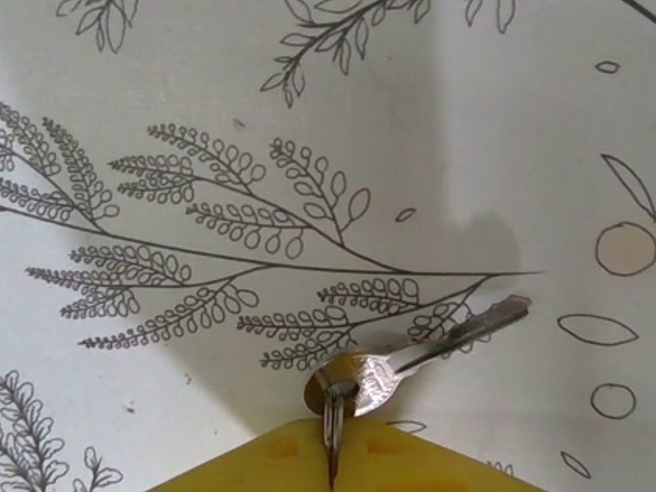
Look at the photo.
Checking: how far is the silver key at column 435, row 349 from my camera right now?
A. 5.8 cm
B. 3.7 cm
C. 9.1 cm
C

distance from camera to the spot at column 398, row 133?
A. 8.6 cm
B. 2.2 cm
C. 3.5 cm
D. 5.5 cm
A

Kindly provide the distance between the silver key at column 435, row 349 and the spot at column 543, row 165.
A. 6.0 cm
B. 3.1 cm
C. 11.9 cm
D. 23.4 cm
B

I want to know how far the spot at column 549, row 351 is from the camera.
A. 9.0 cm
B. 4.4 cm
A

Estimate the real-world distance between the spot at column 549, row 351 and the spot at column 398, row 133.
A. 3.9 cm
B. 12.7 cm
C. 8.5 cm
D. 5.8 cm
A

